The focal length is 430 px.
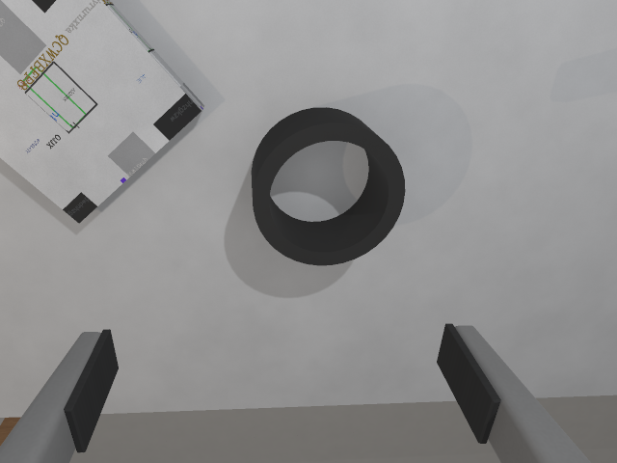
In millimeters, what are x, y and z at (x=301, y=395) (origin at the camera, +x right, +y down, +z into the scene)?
(-8, 160, 415)

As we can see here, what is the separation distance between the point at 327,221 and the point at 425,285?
0.109 meters

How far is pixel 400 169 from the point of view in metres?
0.269

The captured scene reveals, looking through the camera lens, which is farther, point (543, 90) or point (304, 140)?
point (543, 90)

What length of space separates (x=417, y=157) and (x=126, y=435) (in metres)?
1.767

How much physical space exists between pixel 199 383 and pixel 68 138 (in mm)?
245

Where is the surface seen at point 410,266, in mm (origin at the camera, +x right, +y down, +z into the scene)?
(83, 29, 362)

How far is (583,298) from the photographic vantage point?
1.322 ft

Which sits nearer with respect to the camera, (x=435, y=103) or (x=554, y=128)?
(x=435, y=103)

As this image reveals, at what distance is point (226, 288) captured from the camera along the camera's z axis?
34.8cm

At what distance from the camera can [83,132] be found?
262mm

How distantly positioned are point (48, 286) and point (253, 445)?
1.653m

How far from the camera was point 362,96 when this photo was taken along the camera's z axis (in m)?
0.293

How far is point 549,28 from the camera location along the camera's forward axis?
0.292m

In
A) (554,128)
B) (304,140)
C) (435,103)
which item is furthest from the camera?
(554,128)

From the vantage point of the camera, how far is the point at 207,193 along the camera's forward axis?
1.012 feet

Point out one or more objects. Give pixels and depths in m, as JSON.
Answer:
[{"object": "book", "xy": [40, 85], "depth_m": 0.246}]

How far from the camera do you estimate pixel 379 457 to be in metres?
1.880
